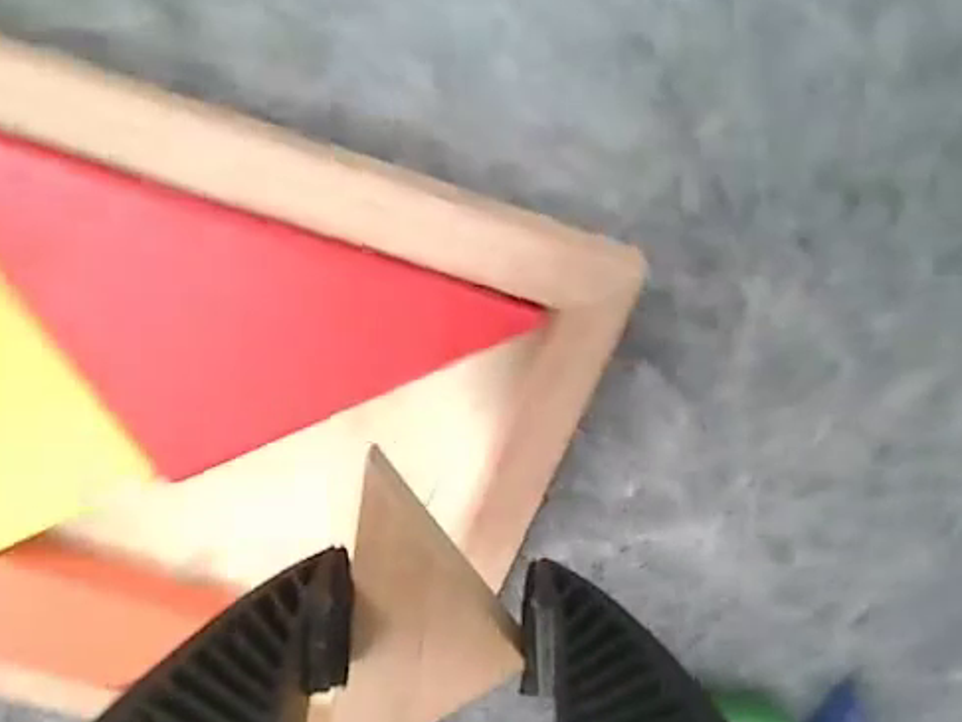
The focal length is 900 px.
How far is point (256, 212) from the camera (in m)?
0.128
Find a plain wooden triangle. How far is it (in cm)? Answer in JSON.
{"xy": [408, 633], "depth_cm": 12.1}
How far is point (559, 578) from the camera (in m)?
0.121
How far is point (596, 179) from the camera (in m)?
0.131
